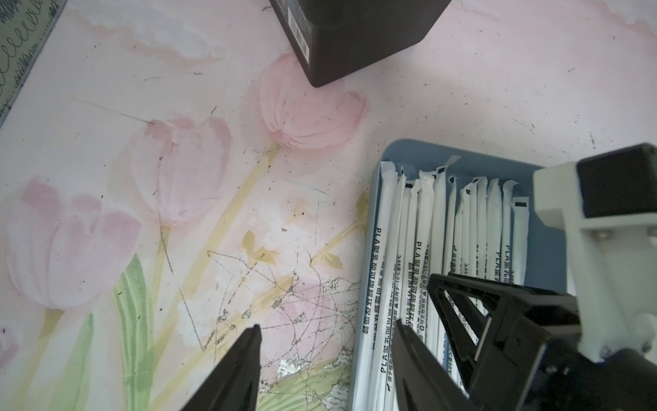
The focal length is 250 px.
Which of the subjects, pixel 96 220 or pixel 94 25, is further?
pixel 94 25

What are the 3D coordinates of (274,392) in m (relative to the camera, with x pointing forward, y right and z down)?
(0.222, -0.048, 0.154)

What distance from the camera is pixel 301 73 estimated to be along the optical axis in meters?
0.264

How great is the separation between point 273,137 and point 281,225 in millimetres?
83

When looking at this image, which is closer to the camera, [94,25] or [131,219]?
[131,219]

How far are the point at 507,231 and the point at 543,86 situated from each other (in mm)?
180

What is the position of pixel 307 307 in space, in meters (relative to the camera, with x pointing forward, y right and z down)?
(0.235, -0.019, 0.089)

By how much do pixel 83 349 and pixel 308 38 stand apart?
0.306m

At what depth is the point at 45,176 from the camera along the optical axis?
223 mm

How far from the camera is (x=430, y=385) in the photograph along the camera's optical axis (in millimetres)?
68

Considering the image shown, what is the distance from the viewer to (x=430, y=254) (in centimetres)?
24.3

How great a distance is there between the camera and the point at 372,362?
228 millimetres

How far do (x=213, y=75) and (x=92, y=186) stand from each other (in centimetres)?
14.7

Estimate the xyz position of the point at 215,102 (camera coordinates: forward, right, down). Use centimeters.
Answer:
(24.9, -11.4, -9.7)

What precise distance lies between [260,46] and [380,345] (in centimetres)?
30.3

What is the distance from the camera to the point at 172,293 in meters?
0.223

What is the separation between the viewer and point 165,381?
21.3cm

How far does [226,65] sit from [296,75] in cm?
7.1

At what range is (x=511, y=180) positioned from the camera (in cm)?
26.3

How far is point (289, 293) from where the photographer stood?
0.768 feet
